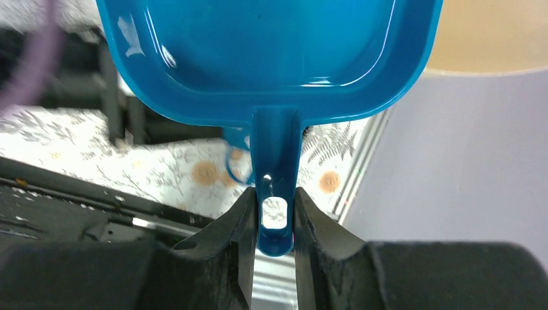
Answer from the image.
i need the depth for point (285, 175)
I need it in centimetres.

about 12.0 cm

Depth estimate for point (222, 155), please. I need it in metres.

about 0.432 m

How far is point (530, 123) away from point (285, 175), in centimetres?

about 37.9 cm

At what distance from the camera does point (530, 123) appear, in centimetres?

about 33.8 cm

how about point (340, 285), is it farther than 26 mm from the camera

yes

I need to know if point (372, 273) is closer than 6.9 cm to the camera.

yes

